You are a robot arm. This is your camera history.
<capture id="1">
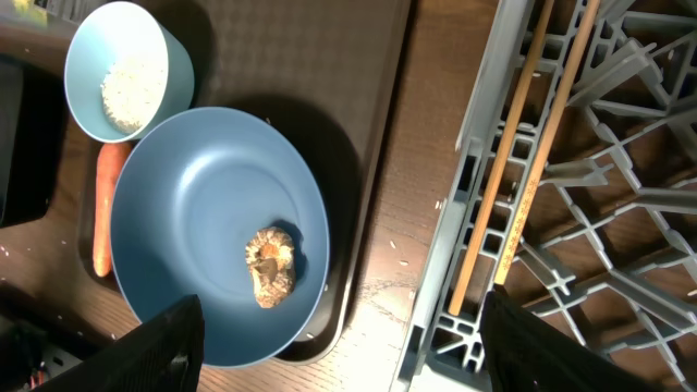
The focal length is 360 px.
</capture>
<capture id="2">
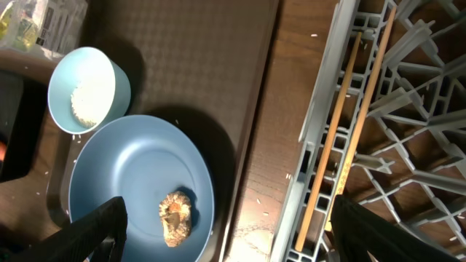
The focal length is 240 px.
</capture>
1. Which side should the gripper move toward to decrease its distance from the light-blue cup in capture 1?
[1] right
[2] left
2
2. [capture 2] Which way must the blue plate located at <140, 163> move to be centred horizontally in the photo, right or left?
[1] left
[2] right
2
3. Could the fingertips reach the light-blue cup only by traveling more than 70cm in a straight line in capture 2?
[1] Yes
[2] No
2
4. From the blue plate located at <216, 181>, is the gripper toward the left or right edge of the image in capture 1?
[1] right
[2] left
1
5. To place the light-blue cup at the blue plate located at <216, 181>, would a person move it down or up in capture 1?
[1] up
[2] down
2
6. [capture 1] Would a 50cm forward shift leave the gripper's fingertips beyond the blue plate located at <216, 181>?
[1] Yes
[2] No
1
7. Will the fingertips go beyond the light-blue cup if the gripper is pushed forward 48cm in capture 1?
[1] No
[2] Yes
2
